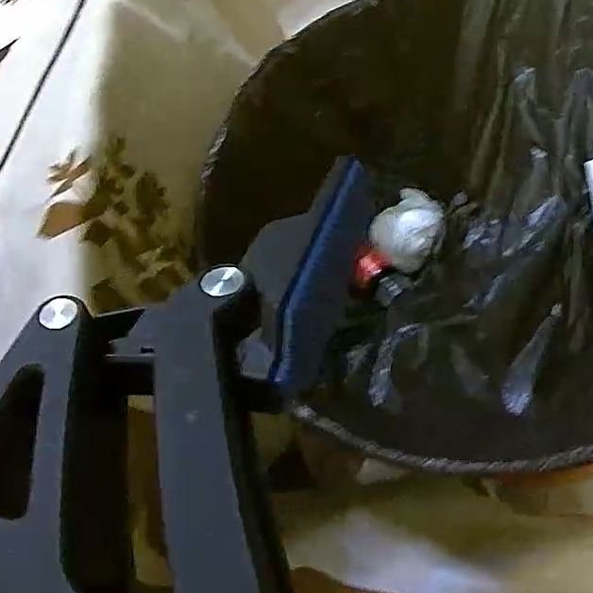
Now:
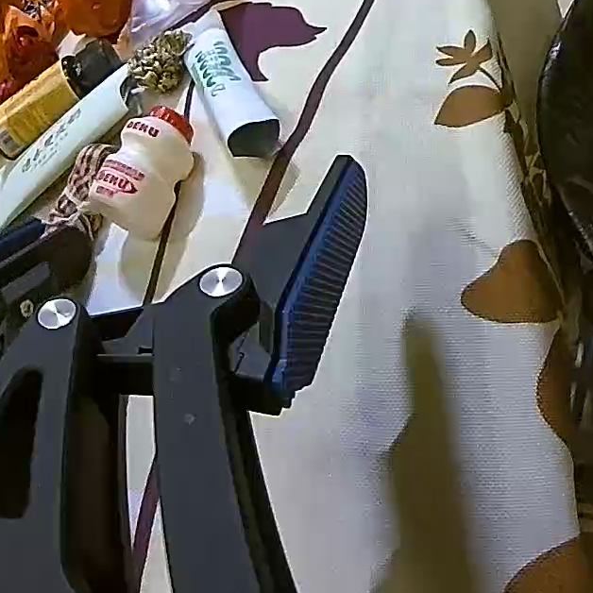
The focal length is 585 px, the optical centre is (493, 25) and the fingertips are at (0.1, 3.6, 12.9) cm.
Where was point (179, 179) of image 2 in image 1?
out of view
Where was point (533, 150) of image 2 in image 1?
[157, 245]
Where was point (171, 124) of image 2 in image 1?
out of view
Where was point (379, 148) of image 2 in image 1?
[5, 259]
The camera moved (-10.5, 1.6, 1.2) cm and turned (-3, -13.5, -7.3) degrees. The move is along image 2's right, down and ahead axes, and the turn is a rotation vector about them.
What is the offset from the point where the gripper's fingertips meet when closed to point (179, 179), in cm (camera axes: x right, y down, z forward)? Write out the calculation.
In image 1: out of view, so can't triangulate
Depth by eye ~ 16.1 cm
Right of the camera ~ -9.9 cm
Down from the camera ~ 4.9 cm
From the fingertips = (right, down, depth) - fingertips = (-9.9, 4.9, 16.1) - (0.1, 3.6, 12.9) = (-10.0, 1.3, 3.2) cm
Would the fingertips close on that exact spot? no
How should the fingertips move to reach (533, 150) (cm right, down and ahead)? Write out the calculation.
In image 1: (157, 245)
Lens distortion: too large to triangulate
Depth by eye ~ 19.8 cm
Right of the camera = (x - centre x) * depth / focal length = (533 - 493) * 19.8 / 585 = 1.4 cm
Down from the camera = (y - centre y) * depth / focal length = (150 - 25) * 19.8 / 585 = 4.2 cm
From the fingertips = (right, down, depth) - fingertips = (1.4, 4.2, 19.8) - (0.1, 3.6, 12.9) = (1.3, 0.6, 6.9) cm
Would the fingertips close on that exact spot? no
